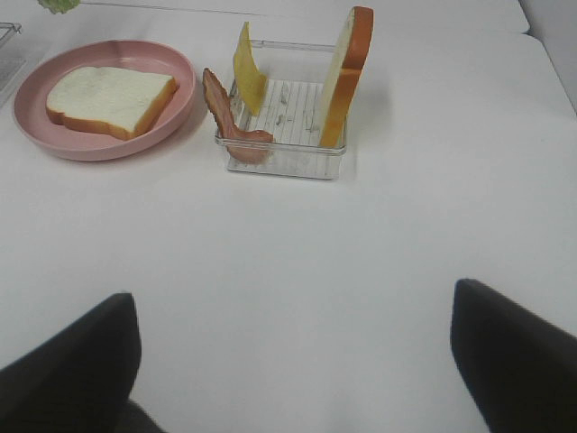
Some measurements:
### Please compare the spot at x=407, y=46 and the spot at x=343, y=81 and say which is nearer to the camera.
spot at x=343, y=81

### Taking depth into account, what's the distance between the spot at x=343, y=81 and the spot at x=68, y=358 (cm)? Just the number.
38.9

### Depth check: is the spot at x=68, y=358 in front of the spot at x=141, y=154 from the camera's point of view?
Yep

